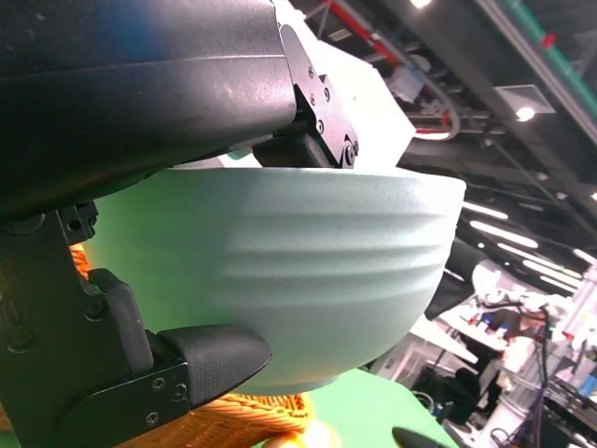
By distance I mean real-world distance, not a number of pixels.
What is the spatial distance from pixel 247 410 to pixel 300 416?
58mm

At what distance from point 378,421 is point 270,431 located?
0.32 metres

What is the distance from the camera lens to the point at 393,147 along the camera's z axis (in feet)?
7.92

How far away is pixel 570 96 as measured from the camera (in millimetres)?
3108

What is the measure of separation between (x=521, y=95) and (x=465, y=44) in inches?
30.01

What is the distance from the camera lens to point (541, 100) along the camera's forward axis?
11.416ft

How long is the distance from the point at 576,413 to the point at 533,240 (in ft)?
10.53

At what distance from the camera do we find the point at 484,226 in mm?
5404

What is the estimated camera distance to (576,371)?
101.66 inches

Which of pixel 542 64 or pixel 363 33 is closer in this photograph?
pixel 542 64

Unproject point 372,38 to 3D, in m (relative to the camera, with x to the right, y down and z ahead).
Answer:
(0.786, -2.152, 4.199)

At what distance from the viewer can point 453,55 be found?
3687 mm

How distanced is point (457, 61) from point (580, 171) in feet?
6.16

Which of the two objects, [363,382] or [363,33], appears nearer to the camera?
[363,382]

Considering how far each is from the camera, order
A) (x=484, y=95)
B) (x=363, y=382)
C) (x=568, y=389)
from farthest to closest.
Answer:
(x=484, y=95) → (x=568, y=389) → (x=363, y=382)

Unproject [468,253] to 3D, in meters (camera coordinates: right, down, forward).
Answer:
(0.862, 0.150, 1.913)

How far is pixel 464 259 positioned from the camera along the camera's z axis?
1.90 metres

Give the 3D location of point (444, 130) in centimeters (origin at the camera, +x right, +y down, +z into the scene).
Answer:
(189.5, -128.3, 493.3)

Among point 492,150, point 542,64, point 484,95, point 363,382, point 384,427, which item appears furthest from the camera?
point 492,150

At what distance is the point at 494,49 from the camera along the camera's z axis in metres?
3.34

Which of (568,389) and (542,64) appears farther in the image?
(542,64)

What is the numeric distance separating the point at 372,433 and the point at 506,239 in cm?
560.5

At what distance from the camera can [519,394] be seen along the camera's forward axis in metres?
2.35
